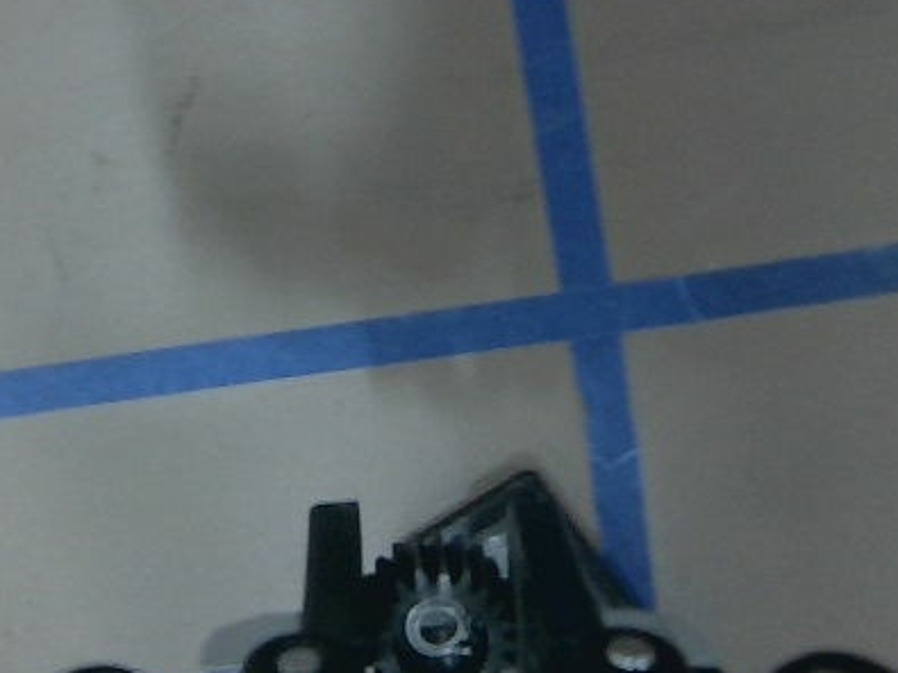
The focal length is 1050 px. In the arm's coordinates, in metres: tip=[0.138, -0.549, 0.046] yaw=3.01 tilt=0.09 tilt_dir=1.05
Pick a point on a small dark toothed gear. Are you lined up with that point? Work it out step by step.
Small dark toothed gear: pixel (449, 635)
Spot straight below the gripper: (433, 568)
Gap right in the image: about 0.002 m
Gap up in the image: about -0.007 m
Image right, in the arm's axes = (cos(yaw), sin(yaw)) = (cos(3.01), sin(3.01)) = (-0.991, 0.131)
Image up, in the arm's axes = (-sin(yaw), cos(yaw)) = (-0.131, -0.991)
Move = gap right * image right + gap up * image up = 0.002 * (-0.991, 0.131) + (-0.007) * (-0.131, -0.991) = (-0.001, 0.007) m
Target = tip + move = (0.138, -0.549) + (-0.001, 0.007) = (0.137, -0.542) m
Distance to move = sqrt((-0.001)^2 + 0.007^2) = 0.007 m
Lined up (within 0.02 m)? 0.007 < 0.02, so yes
